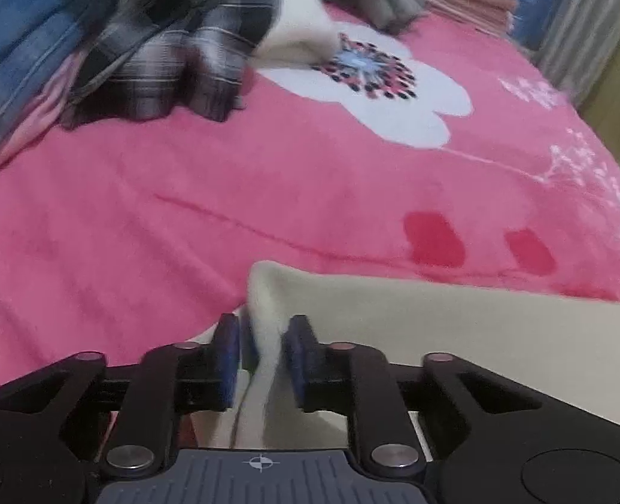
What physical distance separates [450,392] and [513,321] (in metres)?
0.13

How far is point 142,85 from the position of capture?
0.23 m

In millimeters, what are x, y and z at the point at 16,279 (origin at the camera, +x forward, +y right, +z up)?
(160, -123, -14)

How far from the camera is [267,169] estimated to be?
0.26 metres

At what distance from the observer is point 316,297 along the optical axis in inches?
6.93

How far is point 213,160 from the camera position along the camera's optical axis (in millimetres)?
245

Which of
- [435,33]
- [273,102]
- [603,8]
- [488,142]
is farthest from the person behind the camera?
[603,8]

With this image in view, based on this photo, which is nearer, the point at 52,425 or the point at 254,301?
the point at 52,425

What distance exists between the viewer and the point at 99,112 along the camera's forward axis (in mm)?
233

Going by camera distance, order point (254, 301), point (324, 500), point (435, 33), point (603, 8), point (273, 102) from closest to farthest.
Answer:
point (324, 500) < point (254, 301) < point (273, 102) < point (435, 33) < point (603, 8)

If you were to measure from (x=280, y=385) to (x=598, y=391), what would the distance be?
0.17 meters

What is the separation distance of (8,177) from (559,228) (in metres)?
0.41

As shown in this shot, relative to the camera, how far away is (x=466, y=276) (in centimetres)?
27.0

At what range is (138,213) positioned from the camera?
0.20m

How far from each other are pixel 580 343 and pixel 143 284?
0.721 ft

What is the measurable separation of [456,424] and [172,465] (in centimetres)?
5.2

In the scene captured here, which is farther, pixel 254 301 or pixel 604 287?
pixel 604 287

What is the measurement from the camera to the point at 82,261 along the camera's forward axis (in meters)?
0.18

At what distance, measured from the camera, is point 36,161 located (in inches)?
7.90

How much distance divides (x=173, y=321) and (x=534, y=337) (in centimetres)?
16.8

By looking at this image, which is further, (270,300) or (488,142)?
(488,142)

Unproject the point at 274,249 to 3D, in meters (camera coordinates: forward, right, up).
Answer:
(0.223, -0.017, 0.001)

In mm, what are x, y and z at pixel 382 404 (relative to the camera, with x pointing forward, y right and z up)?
(82, 14, -29)
